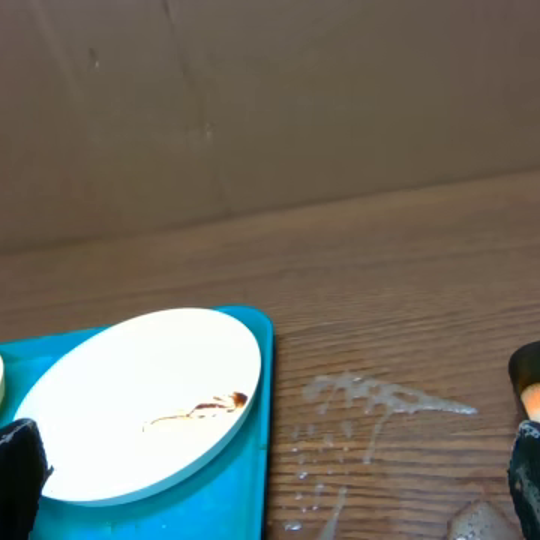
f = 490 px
Q1. How should the jaws travel relative to themselves to get to the tray near (210,507) (centimeters)? Roughly is fine. Number only. Positive means right and down and forward.
A1. [-4, 17, 13]

